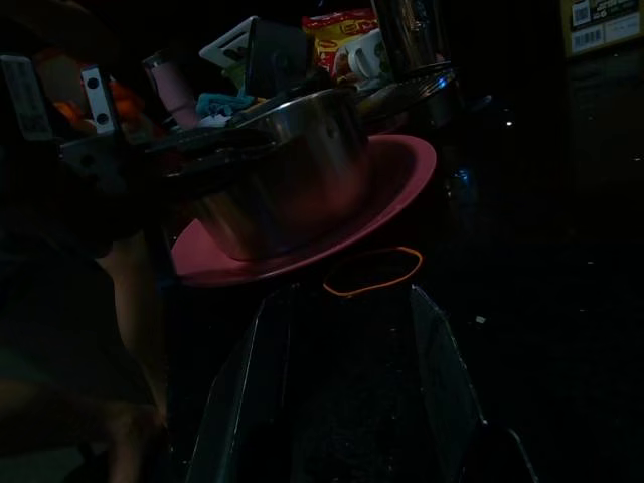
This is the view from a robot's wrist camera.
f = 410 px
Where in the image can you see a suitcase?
suitcase not found
distance camera point column 587, row 25
Answer in meters.
0.403
Tell me the distance from the camera to point column 96, row 156. Answer in meters.
0.217
The steel bowl nearer to the lens than point column 416, row 31? (Y/N)
Y
